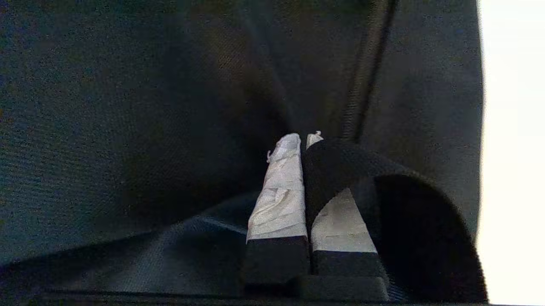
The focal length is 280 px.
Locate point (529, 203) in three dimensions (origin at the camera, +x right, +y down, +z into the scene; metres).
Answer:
(0.231, 0.042, 0.247)

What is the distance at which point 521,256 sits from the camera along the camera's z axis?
0.787 ft

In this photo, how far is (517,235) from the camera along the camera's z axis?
0.241 metres

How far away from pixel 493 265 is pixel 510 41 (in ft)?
0.678

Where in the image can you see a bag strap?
(340, 163)

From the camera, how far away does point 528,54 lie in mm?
262

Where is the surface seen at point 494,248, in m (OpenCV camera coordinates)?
(0.187, 0.077, 0.231)

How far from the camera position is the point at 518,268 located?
238 mm

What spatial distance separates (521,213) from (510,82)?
121mm

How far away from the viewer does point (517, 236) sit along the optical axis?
241 millimetres

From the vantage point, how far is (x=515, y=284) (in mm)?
235

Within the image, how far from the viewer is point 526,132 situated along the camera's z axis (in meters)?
0.253

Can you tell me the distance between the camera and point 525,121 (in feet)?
0.833

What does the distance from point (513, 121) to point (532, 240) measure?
108mm
